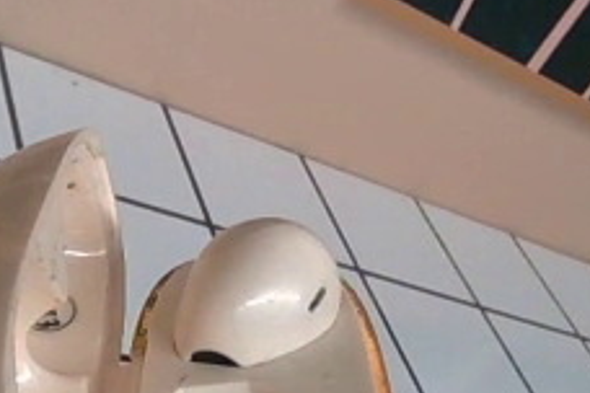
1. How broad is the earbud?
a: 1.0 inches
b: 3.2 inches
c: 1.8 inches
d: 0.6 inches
d
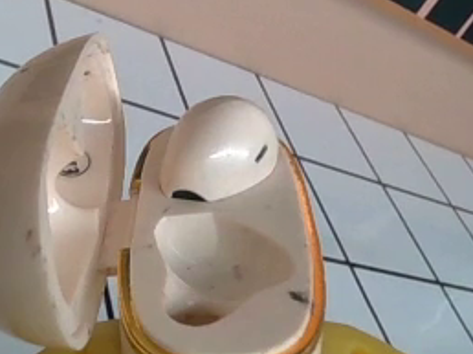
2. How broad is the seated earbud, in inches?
0.6 inches.
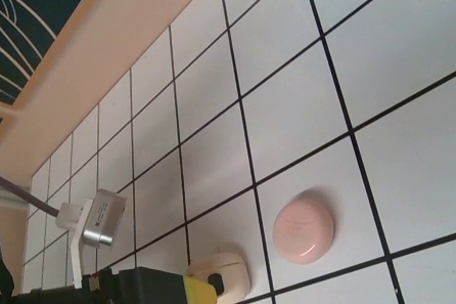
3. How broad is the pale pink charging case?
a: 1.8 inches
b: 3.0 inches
a
